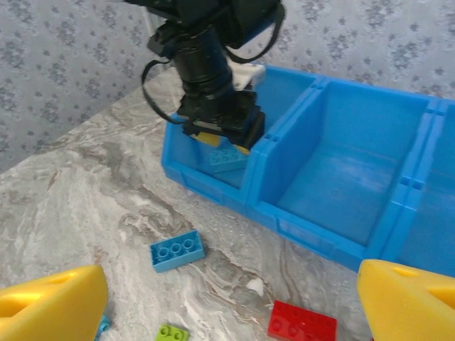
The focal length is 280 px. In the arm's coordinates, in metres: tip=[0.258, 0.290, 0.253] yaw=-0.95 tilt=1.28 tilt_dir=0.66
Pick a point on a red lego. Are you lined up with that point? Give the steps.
Red lego: pixel (301, 324)
Spot straight below the gripper: below the image
Error right in the image ~ 0.043 m
Error up in the image ~ 0.054 m
Image right, in the arm's axes = (cos(yaw), sin(yaw)) = (cos(-0.95), sin(-0.95)) = (0.582, -0.813)
Image up, in the arm's axes = (-sin(yaw), cos(yaw)) = (0.813, 0.582)
Move = error right * image right + error up * image up = 0.043 * (0.582, -0.813) + 0.054 * (0.813, 0.582) = (0.069, -0.004) m
New position = tip + move = (0.258, 0.290) + (0.069, -0.004) = (0.327, 0.286) m
Distance to move = sqrt(0.069**2 + (-0.004)**2) = 0.069 m
Lined up (within 0.02 m)? 0.069 >= 0.02, so no
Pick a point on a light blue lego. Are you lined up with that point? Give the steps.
Light blue lego: pixel (176, 250)
Spot straight below the gripper: below the image
Error right in the image ~ -0.095 m
Error up in the image ~ 0.149 m
Image right, in the arm's axes = (cos(yaw), sin(yaw)) = (cos(-0.95), sin(-0.95)) = (0.582, -0.813)
Image up, in the arm's axes = (-sin(yaw), cos(yaw)) = (0.813, 0.582)
Move = error right * image right + error up * image up = -0.095 * (0.582, -0.813) + 0.149 * (0.813, 0.582) = (0.066, 0.164) m
New position = tip + move = (0.258, 0.290) + (0.066, 0.164) = (0.324, 0.454) m
Distance to move = sqrt(0.066**2 + 0.164**2) = 0.177 m
Lined up (within 0.02 m)? 0.177 >= 0.02, so no
